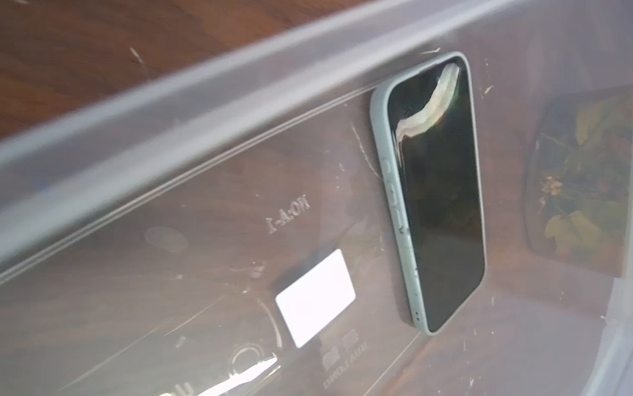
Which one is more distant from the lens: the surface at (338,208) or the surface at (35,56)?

The surface at (338,208).

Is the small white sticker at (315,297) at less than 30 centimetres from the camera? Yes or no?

Yes.

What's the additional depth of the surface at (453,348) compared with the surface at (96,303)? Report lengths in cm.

About 14.3 centimetres.

